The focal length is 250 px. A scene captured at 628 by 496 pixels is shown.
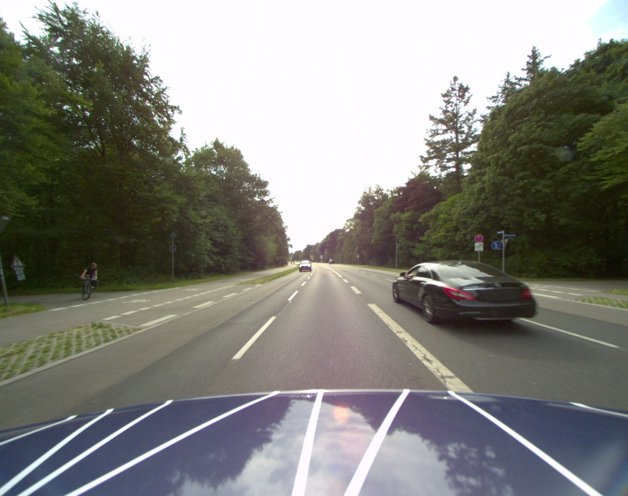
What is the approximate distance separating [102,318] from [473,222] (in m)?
24.5

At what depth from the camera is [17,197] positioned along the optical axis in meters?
10.6

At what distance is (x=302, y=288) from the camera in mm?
15507

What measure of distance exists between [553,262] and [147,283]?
31.8 metres

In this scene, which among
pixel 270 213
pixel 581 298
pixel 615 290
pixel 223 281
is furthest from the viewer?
pixel 270 213

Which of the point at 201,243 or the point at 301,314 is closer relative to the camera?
the point at 301,314

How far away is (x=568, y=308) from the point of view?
124 inches

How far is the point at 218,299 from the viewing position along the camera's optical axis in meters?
12.1

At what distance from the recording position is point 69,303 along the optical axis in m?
11.4

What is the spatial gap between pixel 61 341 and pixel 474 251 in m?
27.9

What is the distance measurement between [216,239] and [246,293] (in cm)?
1463

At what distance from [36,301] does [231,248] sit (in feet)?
59.6

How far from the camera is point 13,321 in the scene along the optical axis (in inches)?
310

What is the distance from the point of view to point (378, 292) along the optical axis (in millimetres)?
12049

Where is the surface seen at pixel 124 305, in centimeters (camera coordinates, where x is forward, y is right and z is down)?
(1055, -782, 238)

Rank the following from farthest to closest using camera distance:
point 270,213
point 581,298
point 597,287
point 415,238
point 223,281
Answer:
point 270,213 → point 415,238 → point 223,281 → point 597,287 → point 581,298

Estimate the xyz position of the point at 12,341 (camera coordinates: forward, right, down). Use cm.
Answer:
(593, -695, 217)

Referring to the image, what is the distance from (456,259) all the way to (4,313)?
1186 inches

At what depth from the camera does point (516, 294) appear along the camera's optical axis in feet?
12.0

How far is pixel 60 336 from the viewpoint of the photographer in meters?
6.24

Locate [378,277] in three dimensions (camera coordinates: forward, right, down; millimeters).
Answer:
(21673, 5685, 2592)

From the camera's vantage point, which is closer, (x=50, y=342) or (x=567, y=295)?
(x=567, y=295)

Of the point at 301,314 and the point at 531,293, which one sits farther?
the point at 301,314
